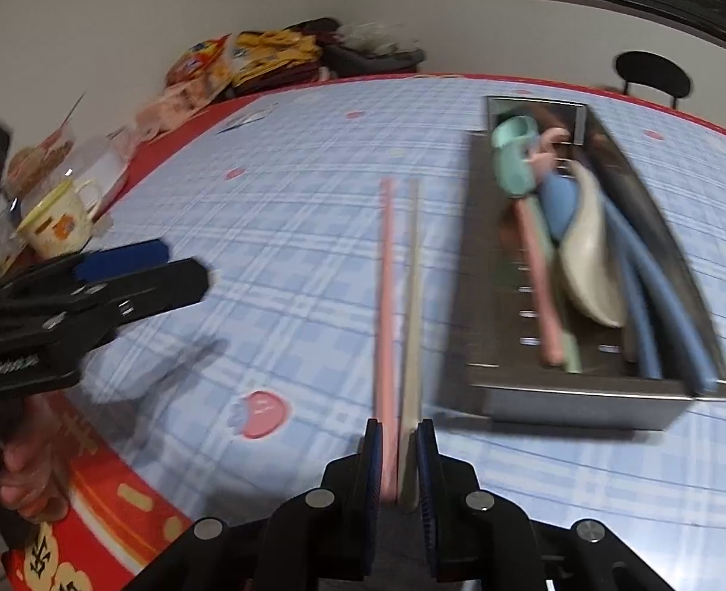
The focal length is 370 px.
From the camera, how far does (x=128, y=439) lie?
160 millimetres

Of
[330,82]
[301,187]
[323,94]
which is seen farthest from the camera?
[330,82]

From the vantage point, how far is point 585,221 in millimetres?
171

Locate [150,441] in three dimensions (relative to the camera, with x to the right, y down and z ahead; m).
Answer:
(-0.113, 0.072, 0.156)

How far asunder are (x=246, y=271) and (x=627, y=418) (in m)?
0.22

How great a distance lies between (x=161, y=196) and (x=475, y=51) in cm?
113.4

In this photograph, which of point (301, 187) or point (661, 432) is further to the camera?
point (301, 187)

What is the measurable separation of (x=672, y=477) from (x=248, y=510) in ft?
0.57

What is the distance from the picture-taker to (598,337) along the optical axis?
141 millimetres

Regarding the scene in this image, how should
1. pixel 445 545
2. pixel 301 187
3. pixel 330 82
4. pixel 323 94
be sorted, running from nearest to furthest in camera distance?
pixel 445 545 < pixel 301 187 < pixel 323 94 < pixel 330 82

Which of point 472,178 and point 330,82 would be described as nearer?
point 472,178

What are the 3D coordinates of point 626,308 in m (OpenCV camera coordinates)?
(0.123, 0.003, 0.138)

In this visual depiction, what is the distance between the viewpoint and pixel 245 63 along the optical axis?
2.771 feet

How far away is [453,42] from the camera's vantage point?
1.02 m

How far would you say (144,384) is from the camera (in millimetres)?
185

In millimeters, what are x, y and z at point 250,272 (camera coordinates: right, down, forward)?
(-73, -16, 230)

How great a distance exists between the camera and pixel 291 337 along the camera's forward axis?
0.600 feet

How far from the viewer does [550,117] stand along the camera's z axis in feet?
0.88

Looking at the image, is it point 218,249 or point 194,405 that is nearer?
point 194,405

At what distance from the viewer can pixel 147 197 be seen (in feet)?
1.34

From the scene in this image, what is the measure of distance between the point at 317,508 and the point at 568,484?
94mm

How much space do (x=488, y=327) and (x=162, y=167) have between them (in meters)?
0.56
